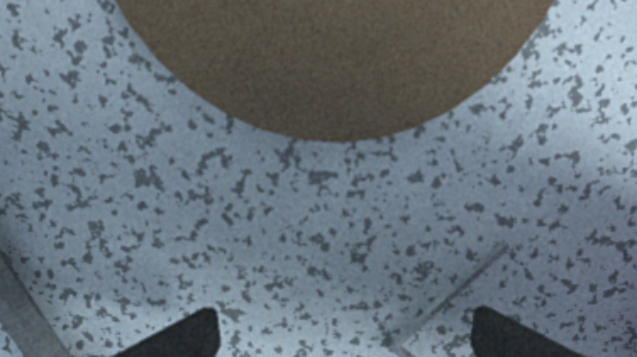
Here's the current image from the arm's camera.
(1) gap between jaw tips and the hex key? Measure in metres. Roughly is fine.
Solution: 0.03 m
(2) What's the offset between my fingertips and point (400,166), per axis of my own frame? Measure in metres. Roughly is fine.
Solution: 0.01 m right, 0.04 m up and 0.01 m forward
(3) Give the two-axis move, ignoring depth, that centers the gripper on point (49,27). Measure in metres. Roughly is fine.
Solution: 0.07 m left and 0.07 m up
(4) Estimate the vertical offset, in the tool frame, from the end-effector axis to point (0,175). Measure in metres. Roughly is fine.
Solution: 0.04 m up
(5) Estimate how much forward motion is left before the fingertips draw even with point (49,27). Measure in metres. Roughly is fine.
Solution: 0.01 m
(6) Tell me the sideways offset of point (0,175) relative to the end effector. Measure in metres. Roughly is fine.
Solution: 0.09 m left
